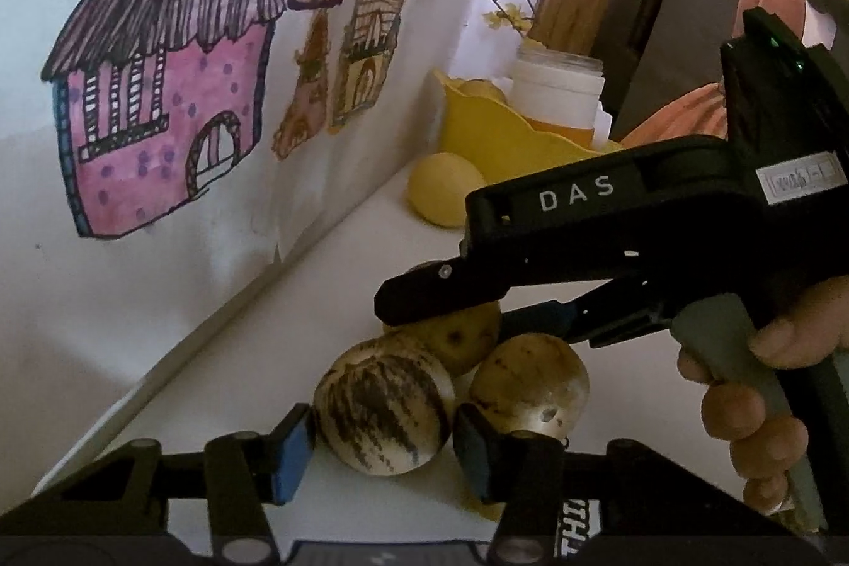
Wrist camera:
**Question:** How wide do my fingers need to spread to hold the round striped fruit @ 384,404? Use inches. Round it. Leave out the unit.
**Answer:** 2

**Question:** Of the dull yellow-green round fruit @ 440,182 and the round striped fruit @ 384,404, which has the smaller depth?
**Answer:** round striped fruit

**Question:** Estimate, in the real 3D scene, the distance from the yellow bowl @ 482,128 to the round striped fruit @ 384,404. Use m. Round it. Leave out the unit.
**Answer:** 0.28

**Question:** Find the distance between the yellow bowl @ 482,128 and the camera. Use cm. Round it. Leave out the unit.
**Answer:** 35

